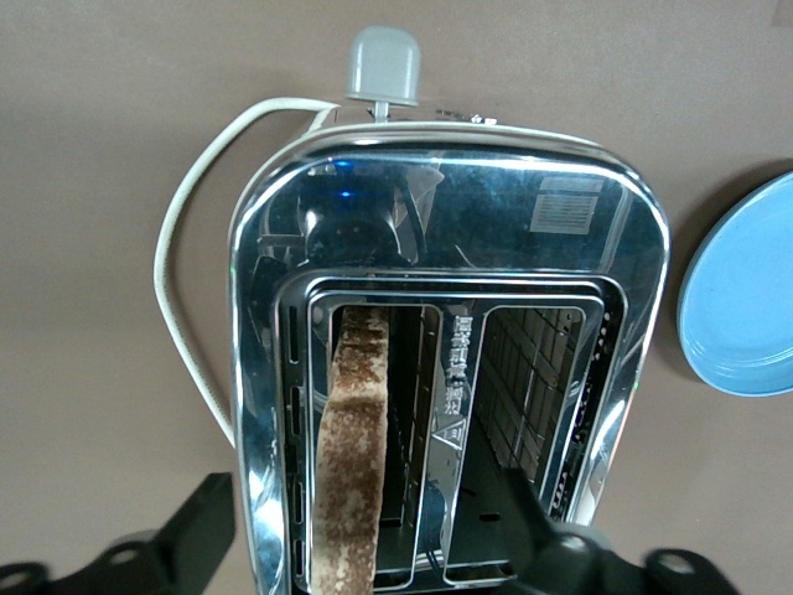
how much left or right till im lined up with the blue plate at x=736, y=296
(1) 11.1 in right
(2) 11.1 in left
(1) 11.1 in right
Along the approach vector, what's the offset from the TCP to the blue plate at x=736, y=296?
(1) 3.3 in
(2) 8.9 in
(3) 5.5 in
(2) 8.9 in
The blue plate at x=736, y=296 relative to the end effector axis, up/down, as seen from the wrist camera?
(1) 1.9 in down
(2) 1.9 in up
(2) 1.9 in up
